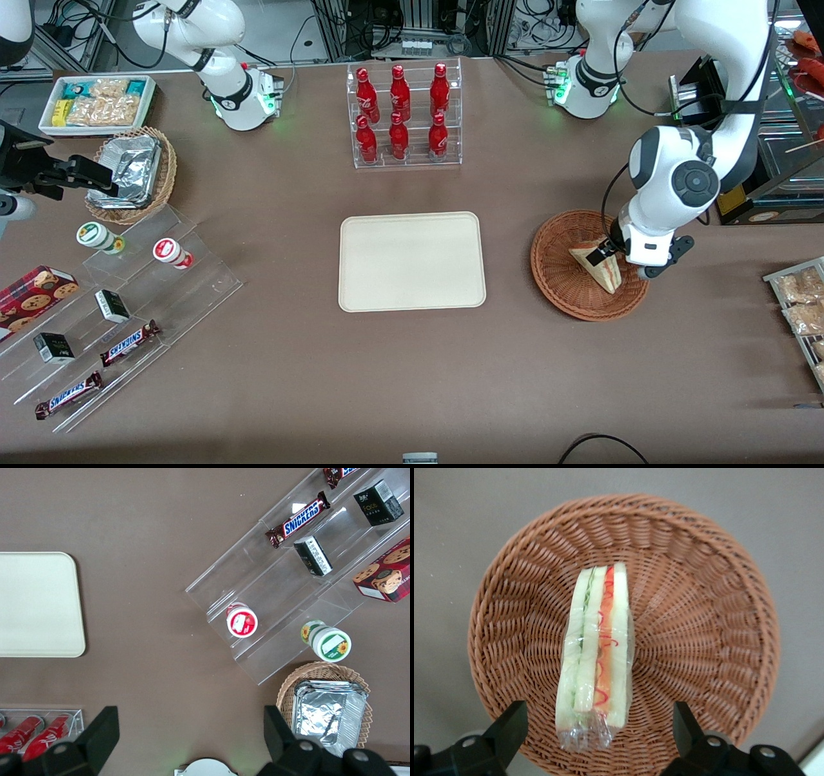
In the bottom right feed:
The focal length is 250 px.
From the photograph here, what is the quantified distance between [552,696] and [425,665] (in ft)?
0.55

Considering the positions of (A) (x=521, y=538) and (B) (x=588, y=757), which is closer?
(A) (x=521, y=538)

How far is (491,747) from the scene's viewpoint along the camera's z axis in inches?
4.32

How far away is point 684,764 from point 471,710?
12.57 inches

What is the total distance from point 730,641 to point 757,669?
0.04 metres

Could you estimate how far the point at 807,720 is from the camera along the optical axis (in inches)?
11.58

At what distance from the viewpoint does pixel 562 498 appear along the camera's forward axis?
26.1cm

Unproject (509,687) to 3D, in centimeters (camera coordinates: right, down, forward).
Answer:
(-12.0, 6.6, 26.5)

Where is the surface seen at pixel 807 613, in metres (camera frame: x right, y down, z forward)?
(0.205, -0.013, 0.270)

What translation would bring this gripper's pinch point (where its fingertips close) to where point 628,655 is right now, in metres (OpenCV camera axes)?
(0.018, -0.029, 0.029)

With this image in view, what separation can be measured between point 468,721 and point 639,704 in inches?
8.79

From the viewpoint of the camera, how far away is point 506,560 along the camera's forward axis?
21.8 centimetres

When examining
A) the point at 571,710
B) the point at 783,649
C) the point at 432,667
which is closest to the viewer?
the point at 571,710

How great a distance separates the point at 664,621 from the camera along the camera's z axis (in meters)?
0.26

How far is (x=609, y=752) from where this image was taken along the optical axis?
28.3 centimetres

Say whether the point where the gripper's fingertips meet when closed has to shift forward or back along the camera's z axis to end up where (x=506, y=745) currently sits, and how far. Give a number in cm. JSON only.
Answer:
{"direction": "back", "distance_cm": 4.3}

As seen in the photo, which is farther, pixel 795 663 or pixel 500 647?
pixel 795 663

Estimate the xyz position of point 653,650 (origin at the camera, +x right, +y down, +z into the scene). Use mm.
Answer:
(36, 28, 273)

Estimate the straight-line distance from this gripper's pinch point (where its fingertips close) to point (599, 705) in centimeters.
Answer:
0.3

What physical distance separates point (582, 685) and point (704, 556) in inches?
6.09

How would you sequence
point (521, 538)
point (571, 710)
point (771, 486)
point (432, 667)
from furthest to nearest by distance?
point (432, 667), point (771, 486), point (521, 538), point (571, 710)

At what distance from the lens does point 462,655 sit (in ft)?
0.99

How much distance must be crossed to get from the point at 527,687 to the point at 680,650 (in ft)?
0.58

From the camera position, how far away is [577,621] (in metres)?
0.20

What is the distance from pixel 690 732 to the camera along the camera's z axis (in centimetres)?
11.4

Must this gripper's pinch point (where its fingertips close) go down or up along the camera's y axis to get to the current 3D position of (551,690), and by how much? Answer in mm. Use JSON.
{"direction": "down", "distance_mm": 23}

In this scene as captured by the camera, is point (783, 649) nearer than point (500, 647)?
No
